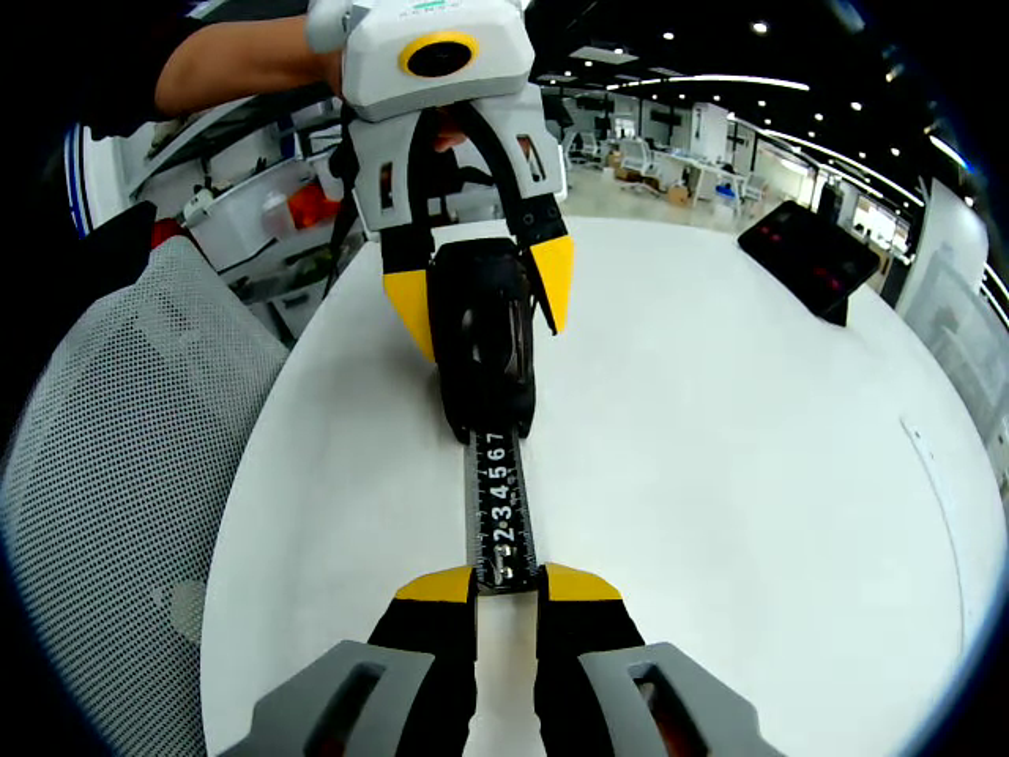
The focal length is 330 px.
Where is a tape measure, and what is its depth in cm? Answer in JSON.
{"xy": [502, 551], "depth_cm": 12.0}
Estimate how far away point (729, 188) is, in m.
3.06
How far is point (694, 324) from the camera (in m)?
0.24
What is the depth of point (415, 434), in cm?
17.7
